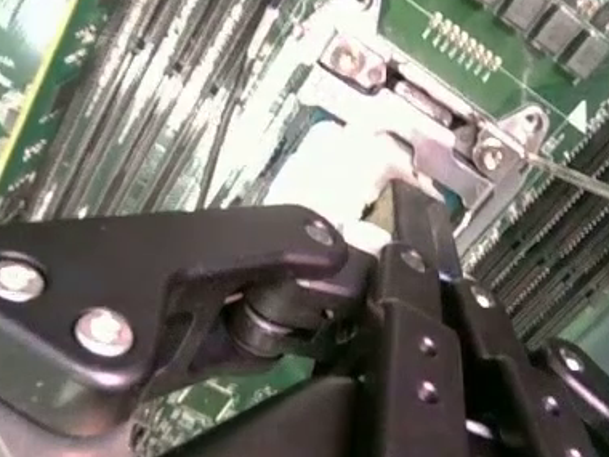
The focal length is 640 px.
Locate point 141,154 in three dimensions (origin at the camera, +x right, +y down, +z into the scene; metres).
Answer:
(-0.044, -0.020, 0.179)

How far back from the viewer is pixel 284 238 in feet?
0.363

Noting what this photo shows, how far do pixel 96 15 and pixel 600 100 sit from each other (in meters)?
0.128

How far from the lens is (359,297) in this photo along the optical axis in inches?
4.56

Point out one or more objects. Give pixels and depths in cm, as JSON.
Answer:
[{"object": "pale cpu", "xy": [326, 170], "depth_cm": 17.3}]

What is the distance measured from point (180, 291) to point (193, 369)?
0.019 metres

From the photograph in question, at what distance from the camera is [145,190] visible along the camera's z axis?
0.184 m

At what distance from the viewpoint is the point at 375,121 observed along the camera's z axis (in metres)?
0.166

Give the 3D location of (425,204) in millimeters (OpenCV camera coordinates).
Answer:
(30, -6, 158)

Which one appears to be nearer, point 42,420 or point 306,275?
point 42,420

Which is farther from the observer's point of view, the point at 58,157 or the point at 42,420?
the point at 58,157

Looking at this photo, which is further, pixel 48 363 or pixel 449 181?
pixel 449 181

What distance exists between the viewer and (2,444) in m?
0.069

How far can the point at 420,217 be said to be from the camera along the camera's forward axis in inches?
5.92

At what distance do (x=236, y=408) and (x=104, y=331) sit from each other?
161 mm

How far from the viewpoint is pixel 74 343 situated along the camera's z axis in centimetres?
7.0

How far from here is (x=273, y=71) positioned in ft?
0.550
